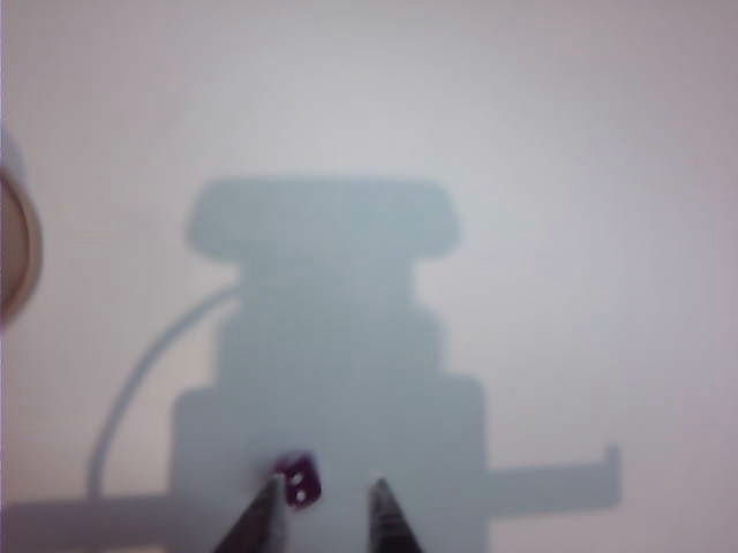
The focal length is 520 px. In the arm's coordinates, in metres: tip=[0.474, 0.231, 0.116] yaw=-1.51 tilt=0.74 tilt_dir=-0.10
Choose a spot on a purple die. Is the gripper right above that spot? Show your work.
Purple die: at (300, 483)
Where the gripper would land: (315, 432)
Error right in the picture ≈ -0.004 m
Error up in the picture ≈ -0.013 m
Picture right, in the arm's axes = (cos(yaw), sin(yaw)) = (cos(-1.51), sin(-1.51)) = (0.061, -0.998)
Picture up, in the arm's axes = (-sin(yaw), cos(yaw)) = (0.998, 0.061)
Move = error right * picture right + error up * picture up = -0.004 * (0.061, -0.998) + (-0.013) * (0.998, 0.061) = (-0.013, 0.003) m
Goal = tip + move = (0.474, 0.231) + (-0.013, 0.003) = (0.461, 0.234) m
Distance to move = sqrt((-0.013)^2 + 0.003^2) = 0.013 m
Lined up (within 0.02 m)? 0.013 < 0.02, so yes
